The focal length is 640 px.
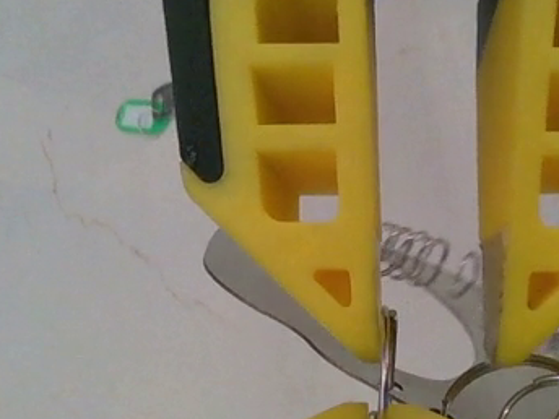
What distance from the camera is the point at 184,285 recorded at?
0.400m

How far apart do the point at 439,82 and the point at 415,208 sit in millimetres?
67

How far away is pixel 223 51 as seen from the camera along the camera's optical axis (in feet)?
0.277

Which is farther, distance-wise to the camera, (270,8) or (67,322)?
(67,322)

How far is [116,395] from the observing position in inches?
16.52

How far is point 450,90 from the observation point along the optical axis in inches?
12.45

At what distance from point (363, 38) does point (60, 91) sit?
45.0 centimetres

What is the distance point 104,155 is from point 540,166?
16.05 inches

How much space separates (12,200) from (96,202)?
92 mm

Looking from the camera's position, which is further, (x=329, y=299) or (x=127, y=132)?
(x=127, y=132)

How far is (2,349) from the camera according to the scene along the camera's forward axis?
0.490 meters

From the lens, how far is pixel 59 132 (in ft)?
1.600

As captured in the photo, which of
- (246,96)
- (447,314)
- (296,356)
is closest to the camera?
(246,96)

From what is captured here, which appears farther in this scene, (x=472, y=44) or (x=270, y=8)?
(x=472, y=44)

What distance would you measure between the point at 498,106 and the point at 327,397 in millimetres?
265

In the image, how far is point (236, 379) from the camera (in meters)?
0.369

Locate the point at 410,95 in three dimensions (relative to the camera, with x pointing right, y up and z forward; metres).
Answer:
(0.069, 0.060, 0.329)

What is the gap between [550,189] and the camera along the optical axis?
3.58 inches

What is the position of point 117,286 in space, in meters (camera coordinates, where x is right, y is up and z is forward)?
(-0.103, -0.050, 0.432)

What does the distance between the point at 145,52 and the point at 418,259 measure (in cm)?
24.5

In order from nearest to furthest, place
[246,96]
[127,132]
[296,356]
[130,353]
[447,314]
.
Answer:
[246,96]
[447,314]
[296,356]
[130,353]
[127,132]

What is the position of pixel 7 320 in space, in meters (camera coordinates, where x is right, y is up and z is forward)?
(-0.194, -0.080, 0.491)

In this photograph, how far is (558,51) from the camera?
0.076 metres
